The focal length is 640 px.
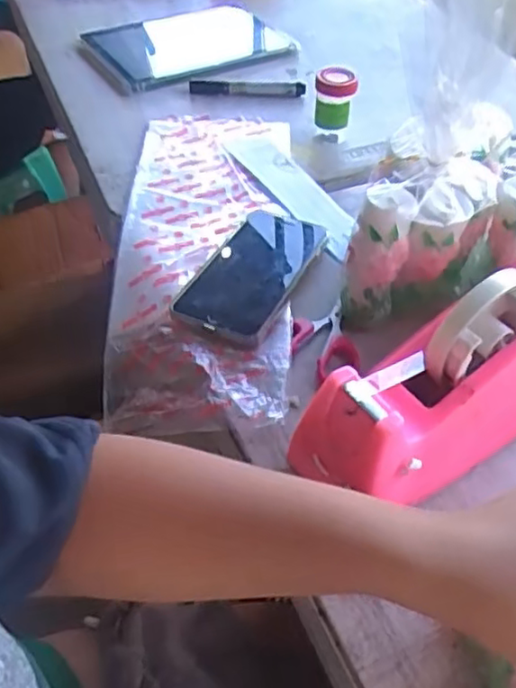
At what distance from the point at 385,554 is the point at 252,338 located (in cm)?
25.4

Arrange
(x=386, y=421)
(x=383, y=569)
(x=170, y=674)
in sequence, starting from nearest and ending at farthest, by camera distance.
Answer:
1. (x=383, y=569)
2. (x=386, y=421)
3. (x=170, y=674)

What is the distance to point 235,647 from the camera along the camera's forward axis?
52.6 centimetres

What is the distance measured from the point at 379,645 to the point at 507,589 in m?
0.147

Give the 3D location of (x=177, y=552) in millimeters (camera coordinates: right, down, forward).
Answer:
(-38, 99, 303)

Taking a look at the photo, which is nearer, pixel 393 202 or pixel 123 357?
pixel 393 202

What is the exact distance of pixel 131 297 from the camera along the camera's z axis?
0.544m

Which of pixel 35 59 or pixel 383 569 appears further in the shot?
pixel 35 59

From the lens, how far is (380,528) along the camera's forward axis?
0.849ft

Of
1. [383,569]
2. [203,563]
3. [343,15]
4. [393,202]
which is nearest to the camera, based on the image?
[383,569]

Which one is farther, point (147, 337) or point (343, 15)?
point (343, 15)

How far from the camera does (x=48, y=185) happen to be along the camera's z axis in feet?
4.078

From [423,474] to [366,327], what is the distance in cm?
15.4

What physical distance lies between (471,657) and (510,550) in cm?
14.9

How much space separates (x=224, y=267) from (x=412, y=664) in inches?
12.80

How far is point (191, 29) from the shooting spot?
101.9 cm

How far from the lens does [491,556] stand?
23.7cm

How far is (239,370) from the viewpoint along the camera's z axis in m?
0.470

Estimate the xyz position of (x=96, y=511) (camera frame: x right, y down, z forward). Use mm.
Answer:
(-79, 82, 315)

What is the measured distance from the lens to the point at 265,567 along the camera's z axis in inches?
11.18

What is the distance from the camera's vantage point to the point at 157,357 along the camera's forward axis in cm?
48.6

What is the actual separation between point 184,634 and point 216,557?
0.269 meters

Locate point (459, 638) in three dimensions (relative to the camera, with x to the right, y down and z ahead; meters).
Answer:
(0.112, 0.164, 0.356)
